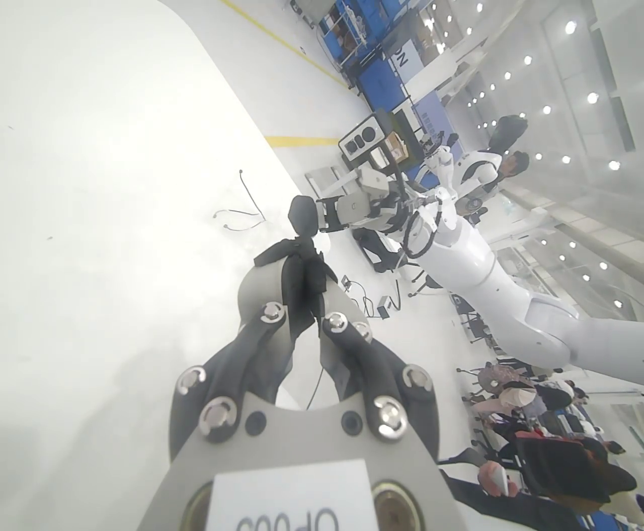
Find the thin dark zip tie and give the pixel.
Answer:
[262, 214]

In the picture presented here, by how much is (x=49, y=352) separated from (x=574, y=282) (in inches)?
267.27

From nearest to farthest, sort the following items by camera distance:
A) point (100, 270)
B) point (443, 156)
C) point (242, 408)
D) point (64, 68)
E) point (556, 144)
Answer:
point (242, 408) → point (100, 270) → point (64, 68) → point (443, 156) → point (556, 144)

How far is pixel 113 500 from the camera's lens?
0.171 m

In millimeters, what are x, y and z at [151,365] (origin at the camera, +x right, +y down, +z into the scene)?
(-154, 99, 218)

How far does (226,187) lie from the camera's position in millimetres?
384

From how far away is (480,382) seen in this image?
9.815 ft

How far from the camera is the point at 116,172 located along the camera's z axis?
0.857ft

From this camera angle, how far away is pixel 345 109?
13.167ft

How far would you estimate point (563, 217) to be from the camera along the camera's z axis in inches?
177.81

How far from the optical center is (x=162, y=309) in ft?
0.800

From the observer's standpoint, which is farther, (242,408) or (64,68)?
(64,68)

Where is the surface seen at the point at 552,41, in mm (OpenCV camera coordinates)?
(4694, -4292, 4330)

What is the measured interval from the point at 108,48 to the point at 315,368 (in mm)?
1402

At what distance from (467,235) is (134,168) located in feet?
1.606

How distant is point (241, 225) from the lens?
1.234ft

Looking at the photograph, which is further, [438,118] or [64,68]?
[438,118]

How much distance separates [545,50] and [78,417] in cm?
779.7
